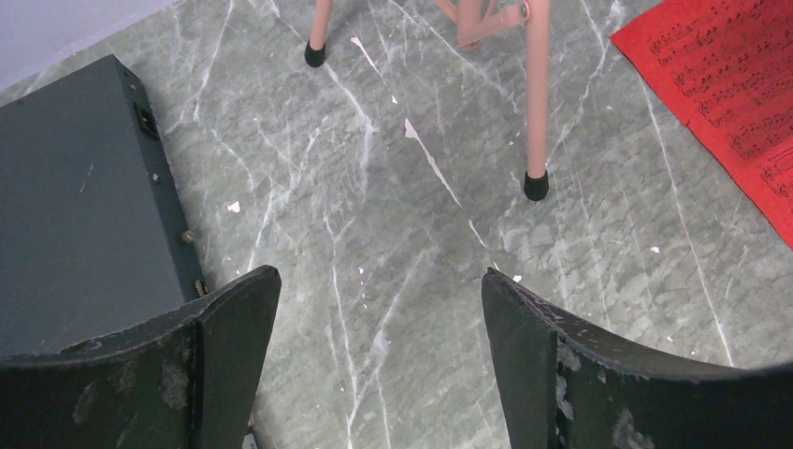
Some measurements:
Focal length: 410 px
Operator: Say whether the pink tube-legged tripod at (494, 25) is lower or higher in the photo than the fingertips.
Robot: Higher
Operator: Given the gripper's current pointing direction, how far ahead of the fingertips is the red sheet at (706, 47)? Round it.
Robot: 28 centimeters
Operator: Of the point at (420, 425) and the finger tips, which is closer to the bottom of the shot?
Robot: The point at (420, 425)
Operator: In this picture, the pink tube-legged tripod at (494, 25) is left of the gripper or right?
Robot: Right
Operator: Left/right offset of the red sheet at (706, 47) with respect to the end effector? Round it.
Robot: 29 centimeters to the right
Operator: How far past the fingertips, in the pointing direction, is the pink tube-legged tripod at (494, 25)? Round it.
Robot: 19 centimeters
